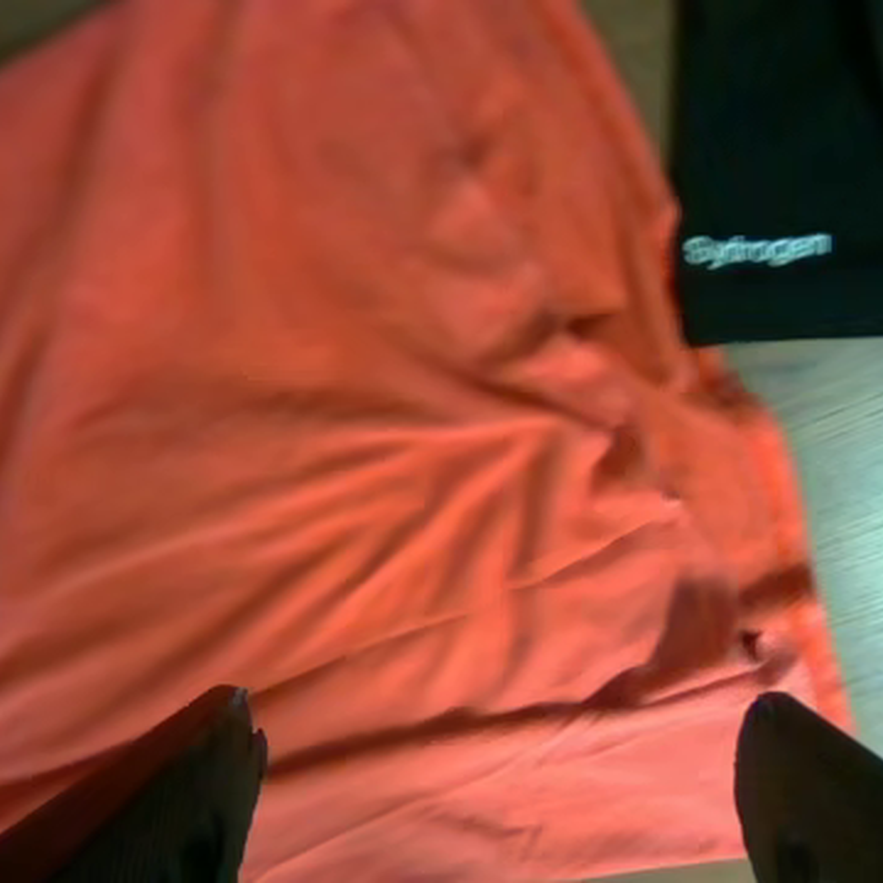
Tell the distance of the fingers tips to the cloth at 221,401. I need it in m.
0.258
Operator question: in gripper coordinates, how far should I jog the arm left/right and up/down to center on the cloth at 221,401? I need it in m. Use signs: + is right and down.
-0.112, 0.048
